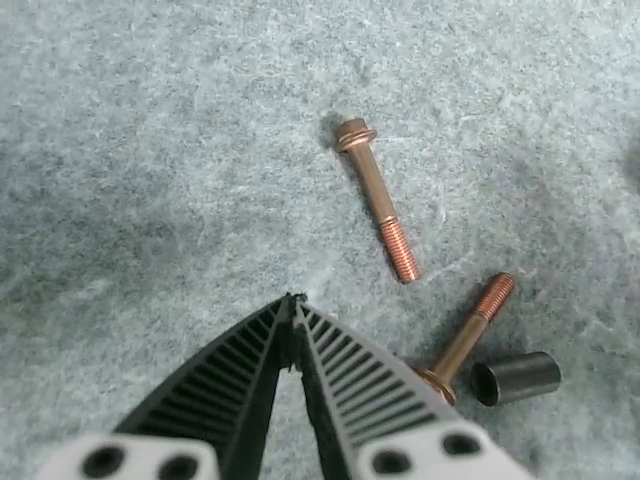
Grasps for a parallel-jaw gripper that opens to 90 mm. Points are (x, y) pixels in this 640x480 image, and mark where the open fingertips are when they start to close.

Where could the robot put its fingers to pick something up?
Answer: [[496, 319], [530, 435]]

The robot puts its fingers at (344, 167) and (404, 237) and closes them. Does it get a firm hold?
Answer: No

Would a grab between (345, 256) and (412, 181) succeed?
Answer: Yes

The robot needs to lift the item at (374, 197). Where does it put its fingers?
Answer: [[331, 200], [404, 175]]

